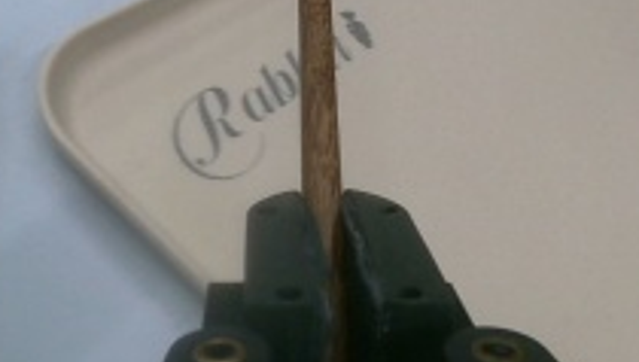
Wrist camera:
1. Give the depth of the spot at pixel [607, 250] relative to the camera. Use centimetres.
23.2
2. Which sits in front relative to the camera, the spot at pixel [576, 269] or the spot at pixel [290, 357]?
spot at pixel [290, 357]
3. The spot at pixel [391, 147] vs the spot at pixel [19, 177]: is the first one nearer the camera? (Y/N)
N.
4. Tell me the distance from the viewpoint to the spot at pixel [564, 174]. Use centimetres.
24.7
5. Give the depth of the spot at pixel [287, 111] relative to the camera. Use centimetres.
22.1
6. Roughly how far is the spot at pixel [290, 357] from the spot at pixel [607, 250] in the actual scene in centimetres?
18.4
